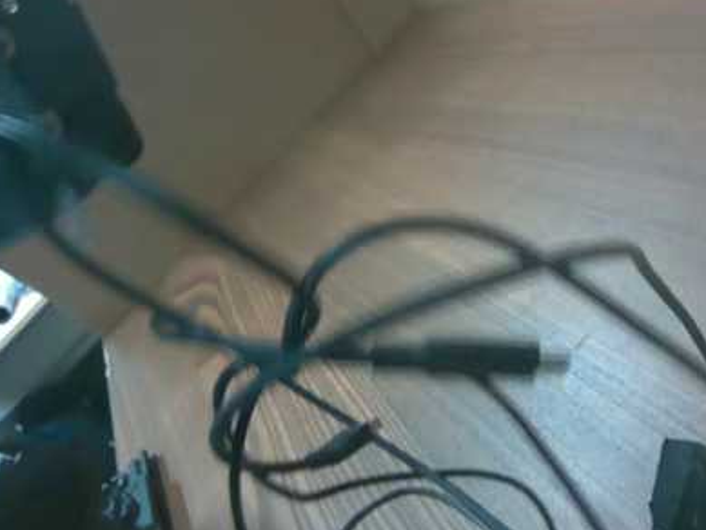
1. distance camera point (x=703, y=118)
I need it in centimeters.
44.2
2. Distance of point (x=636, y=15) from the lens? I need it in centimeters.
58.3
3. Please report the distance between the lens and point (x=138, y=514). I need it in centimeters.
56.3
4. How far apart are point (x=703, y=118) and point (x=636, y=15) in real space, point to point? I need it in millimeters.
201
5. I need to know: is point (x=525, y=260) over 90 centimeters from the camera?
no
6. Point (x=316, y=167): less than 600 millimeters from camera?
no
